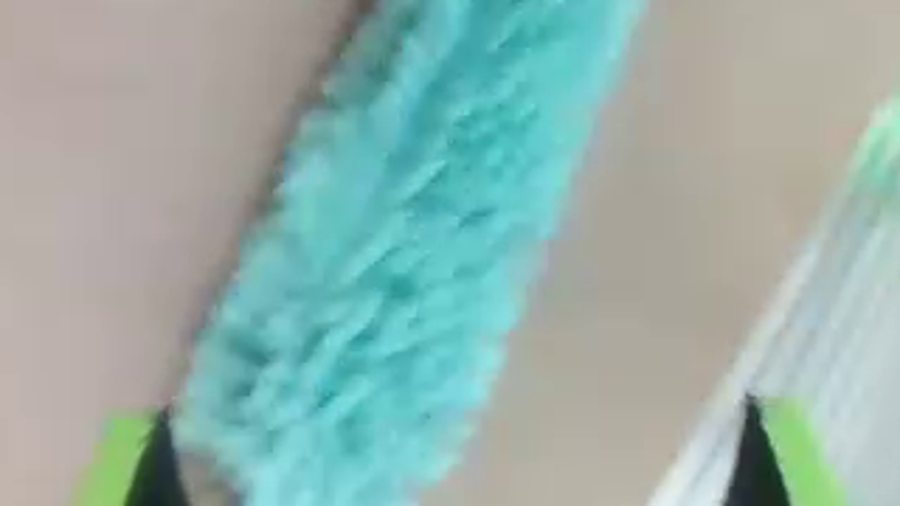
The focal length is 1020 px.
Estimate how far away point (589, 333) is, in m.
0.473
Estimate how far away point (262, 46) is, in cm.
40.6
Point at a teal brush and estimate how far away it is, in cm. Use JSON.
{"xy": [347, 352], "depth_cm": 37.3}
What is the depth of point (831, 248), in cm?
81.6
